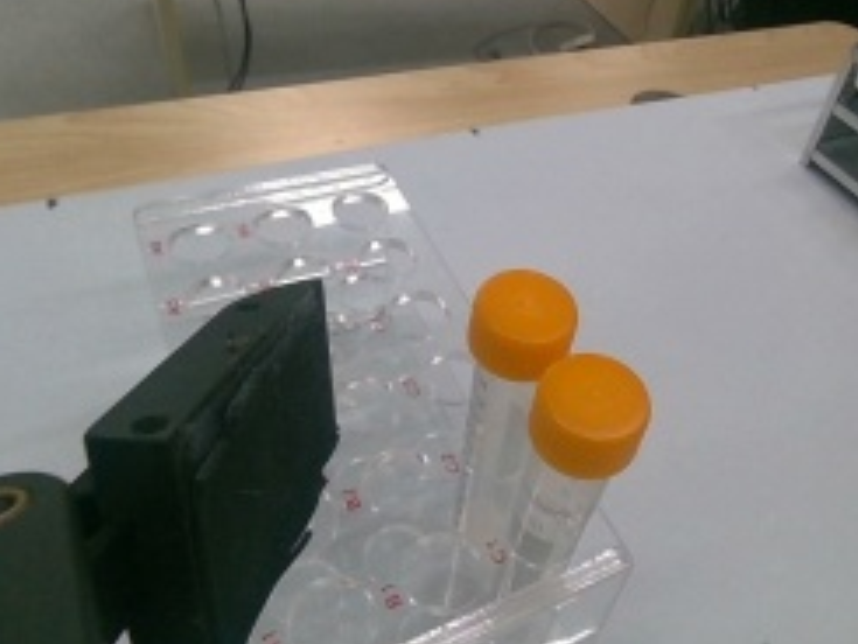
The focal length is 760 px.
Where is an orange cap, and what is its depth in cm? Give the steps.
Position in the image: (590, 404)
Opposite edges: (569, 475), (608, 359)
Size in pixels = sqrt((608 - 569)^2 + (475 - 359)^2) = 122 px
Real size ≈ 2.2 cm
Distance = focal length * real size / size in pixels = 760 * 2.2 / 122 = 13.7 cm
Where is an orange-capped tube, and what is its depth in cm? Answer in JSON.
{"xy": [523, 313], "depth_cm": 14.7}
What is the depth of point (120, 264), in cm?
30.5
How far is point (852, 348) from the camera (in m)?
0.33
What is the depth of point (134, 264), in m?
0.31
